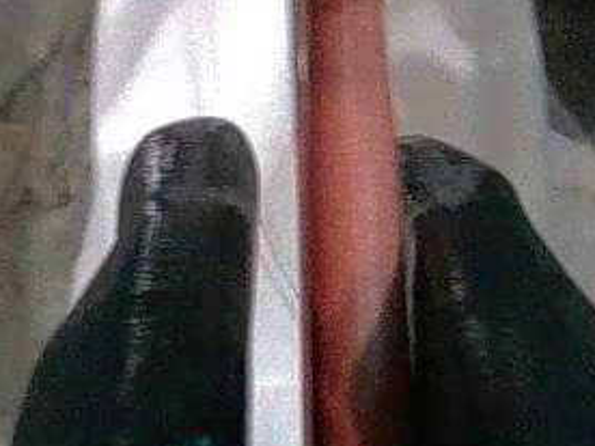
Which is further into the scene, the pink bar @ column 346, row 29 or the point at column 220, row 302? the pink bar @ column 346, row 29
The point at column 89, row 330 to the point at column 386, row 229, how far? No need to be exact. 1 in
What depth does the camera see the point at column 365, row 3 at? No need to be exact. 4 in
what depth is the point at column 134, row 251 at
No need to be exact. 3 in
